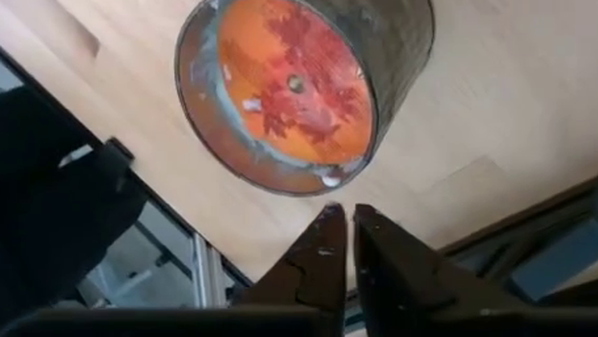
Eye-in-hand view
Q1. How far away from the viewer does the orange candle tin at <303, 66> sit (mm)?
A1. 138 mm or so.

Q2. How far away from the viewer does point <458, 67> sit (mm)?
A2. 194 mm or so.

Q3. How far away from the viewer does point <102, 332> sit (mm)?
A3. 36 mm or so.

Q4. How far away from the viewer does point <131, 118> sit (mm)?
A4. 321 mm or so.

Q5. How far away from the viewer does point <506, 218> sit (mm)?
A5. 224 mm or so.

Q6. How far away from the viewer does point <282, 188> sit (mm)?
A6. 167 mm or so.

